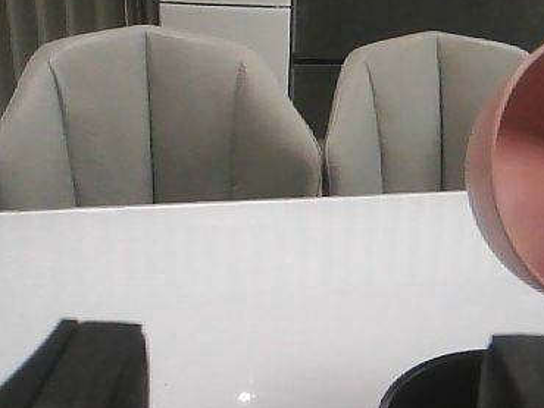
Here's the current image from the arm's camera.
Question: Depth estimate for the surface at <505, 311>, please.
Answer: Around 25.9 in.

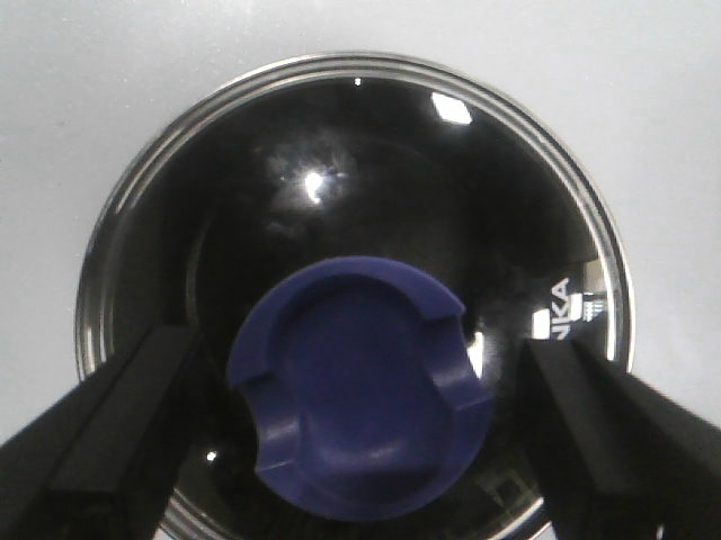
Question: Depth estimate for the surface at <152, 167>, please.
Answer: Around 6.7 in.

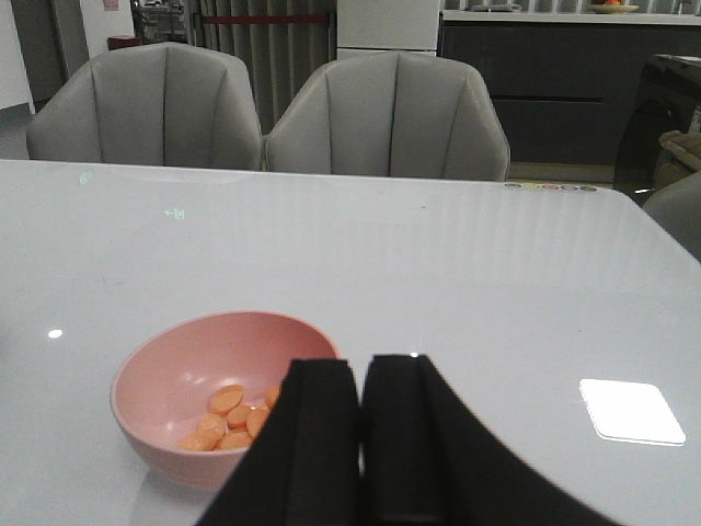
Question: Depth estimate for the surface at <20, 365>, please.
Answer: Around 16.5 in.

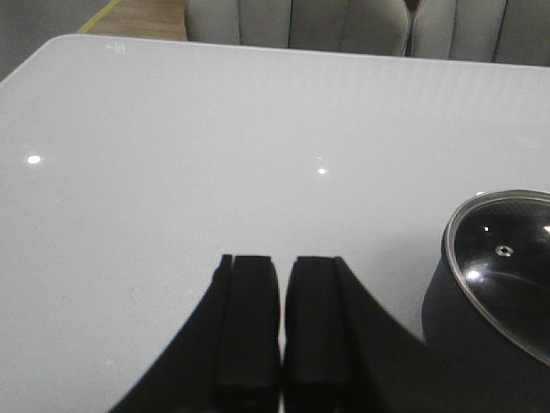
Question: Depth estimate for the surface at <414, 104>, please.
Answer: Around 26.2 in.

